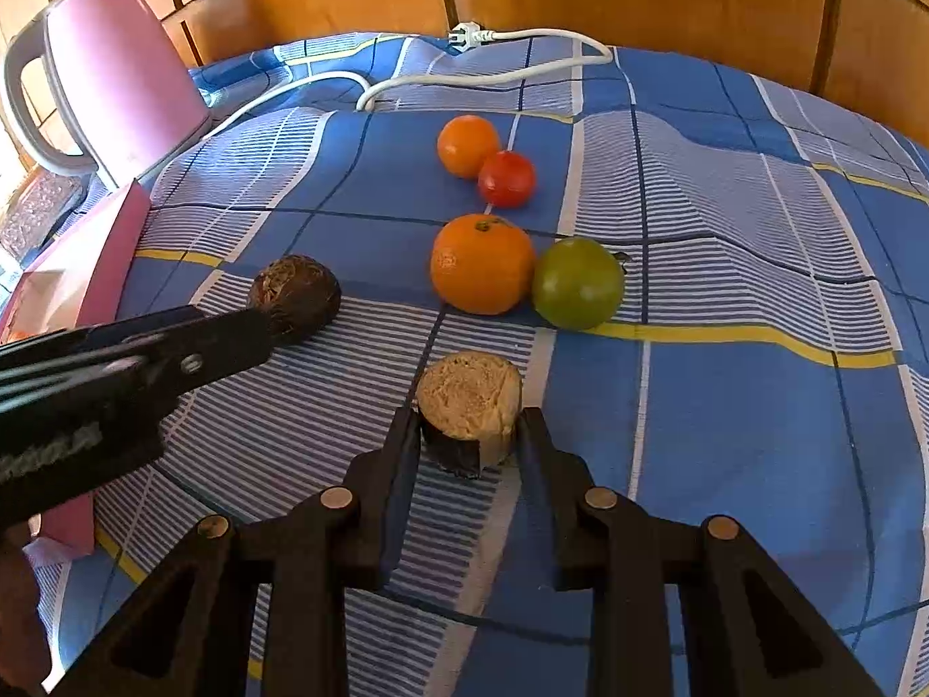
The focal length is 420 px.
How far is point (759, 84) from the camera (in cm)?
25.6
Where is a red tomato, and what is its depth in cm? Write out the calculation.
Location: (507, 174)
Edge pixels: (478, 179), (535, 179)
Size in the image = 535 − 478 = 57 px
Real size ≈ 2.8 cm
Distance from the camera = focal length × real size / size in the image = 420 × 2.8 / 57 = 20.6 cm
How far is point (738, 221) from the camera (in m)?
0.170
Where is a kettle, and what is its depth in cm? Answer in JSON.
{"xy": [156, 110], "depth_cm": 27.7}
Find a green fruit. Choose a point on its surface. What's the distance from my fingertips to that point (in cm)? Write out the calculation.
Where the fingertips would meet: at (470, 422), depth ≈ 12.9 cm
Green fruit: at (578, 283), depth ≈ 13.6 cm
Ahead = object depth − fingertip depth = 13.6 − 12.9 = 0.7 cm
Right of the fingertips ≈ 3.6 cm
Down from the fingertips ≈ -4.5 cm
Straight-line distance = √(ahead² + right² + down²) = √(0.7² + 3.6² + (-4.5)²) = 5.8 cm
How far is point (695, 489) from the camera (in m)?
0.105
